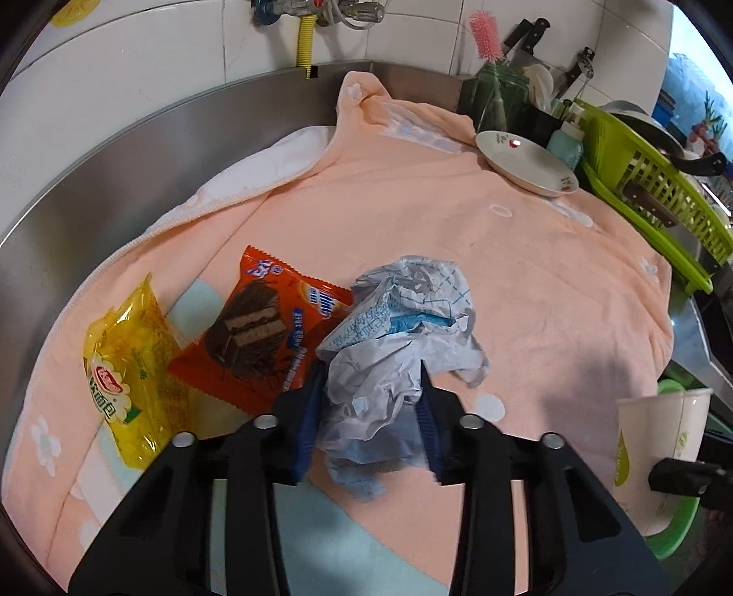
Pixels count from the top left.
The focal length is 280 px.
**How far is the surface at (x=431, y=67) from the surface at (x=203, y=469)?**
I get 56.2 cm.

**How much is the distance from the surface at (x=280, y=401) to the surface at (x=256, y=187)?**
My estimate is 20.3 cm.

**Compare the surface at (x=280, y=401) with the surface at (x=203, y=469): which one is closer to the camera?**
It looks like the surface at (x=203, y=469) is nearer.

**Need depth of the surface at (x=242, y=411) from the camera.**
I'd say 13.9 cm.

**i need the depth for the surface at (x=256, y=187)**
22.4 cm.

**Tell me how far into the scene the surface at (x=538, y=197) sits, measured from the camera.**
33.3 cm or so.

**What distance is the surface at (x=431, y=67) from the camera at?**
It's 36.3 cm away.

